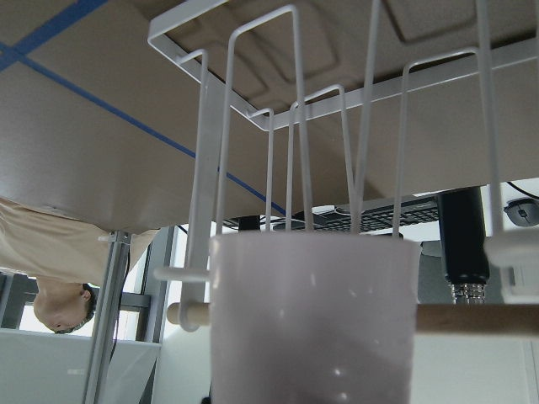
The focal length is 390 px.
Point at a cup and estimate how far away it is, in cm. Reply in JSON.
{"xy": [313, 309], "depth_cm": 10.6}
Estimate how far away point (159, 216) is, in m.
0.67
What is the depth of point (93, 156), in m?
0.45
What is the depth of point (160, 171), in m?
0.47
